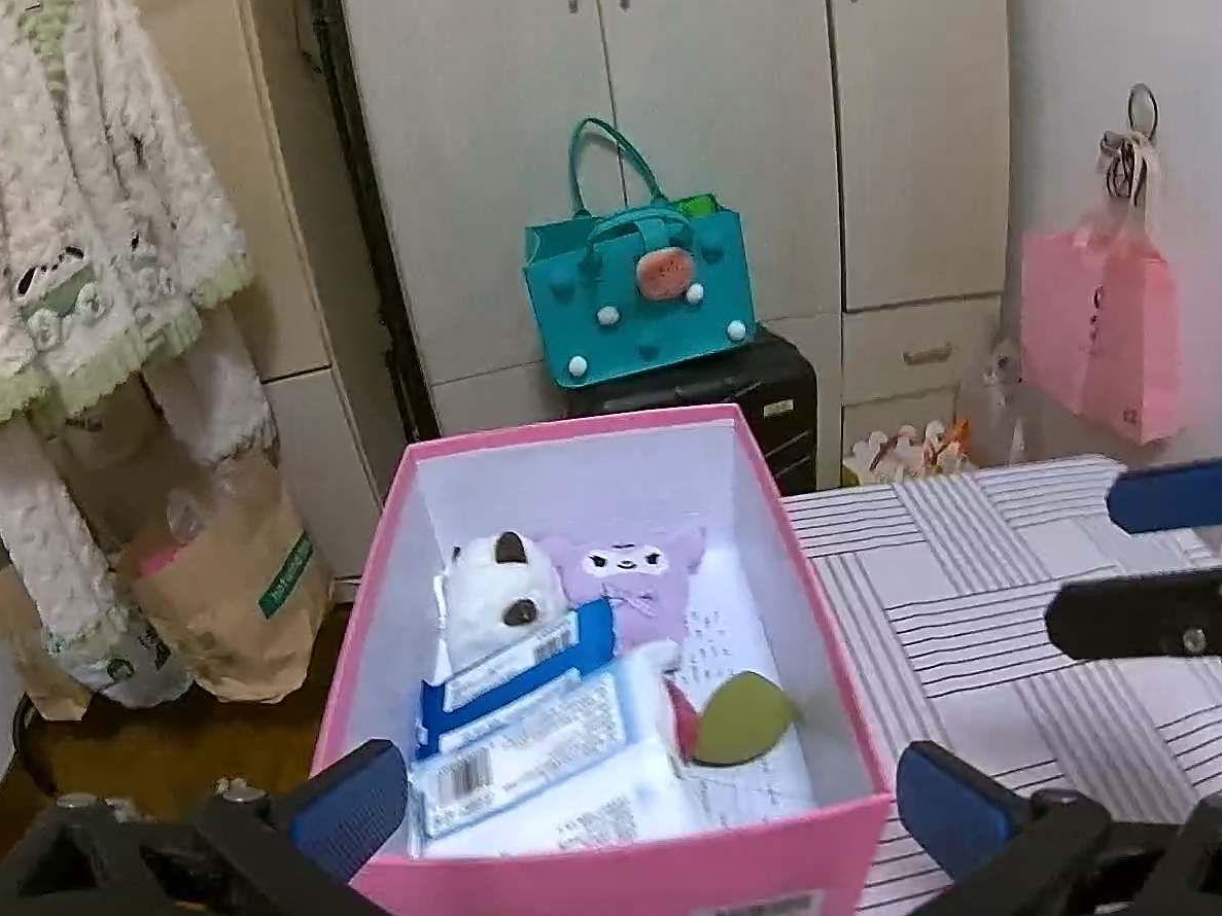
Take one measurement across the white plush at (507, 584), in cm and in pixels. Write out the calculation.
Physical size ≈ 7.0 cm
Edges: (442, 617), (552, 563)
Size in the image = √((552 - 442)² + (617 - 563)²) = 123 px
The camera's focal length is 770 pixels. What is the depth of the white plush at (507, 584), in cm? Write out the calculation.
Depth = focal length × physical size / size in the image = 770 × 7.0 / 123 = 43.8 cm
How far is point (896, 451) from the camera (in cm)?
142.5
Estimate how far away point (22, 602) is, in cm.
101.5
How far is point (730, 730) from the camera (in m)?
0.378
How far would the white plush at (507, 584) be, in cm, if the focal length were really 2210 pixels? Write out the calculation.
Depth = focal length × physical size / size in the image = 2210 × 7.0 / 123 = 125.8 cm
